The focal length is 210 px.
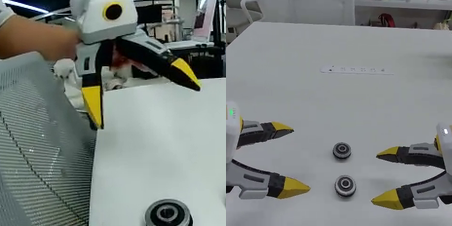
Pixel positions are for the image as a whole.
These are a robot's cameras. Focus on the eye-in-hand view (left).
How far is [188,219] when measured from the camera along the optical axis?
0.157 metres

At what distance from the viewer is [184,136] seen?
1.067 ft

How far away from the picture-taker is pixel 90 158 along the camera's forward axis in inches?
13.39

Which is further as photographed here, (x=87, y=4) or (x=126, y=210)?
(x=87, y=4)

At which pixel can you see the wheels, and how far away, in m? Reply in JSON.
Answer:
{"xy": [168, 219], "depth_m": 0.160}

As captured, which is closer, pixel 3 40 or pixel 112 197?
pixel 112 197

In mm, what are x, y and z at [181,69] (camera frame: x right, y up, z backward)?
(74, 49, -218)

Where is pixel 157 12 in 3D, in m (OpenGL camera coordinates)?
(0.586, 1.563, -2.872)

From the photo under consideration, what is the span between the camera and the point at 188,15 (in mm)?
3993

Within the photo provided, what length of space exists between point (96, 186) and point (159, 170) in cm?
8.5

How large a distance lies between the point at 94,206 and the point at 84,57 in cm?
18.4

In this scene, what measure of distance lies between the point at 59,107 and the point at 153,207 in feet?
0.730

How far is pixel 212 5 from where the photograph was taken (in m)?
0.665

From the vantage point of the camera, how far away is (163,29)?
3154 millimetres

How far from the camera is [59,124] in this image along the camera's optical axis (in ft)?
1.035

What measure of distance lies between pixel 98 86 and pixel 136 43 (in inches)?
3.11

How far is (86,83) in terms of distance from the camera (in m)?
0.244

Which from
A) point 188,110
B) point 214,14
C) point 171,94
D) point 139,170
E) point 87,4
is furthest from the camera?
point 214,14
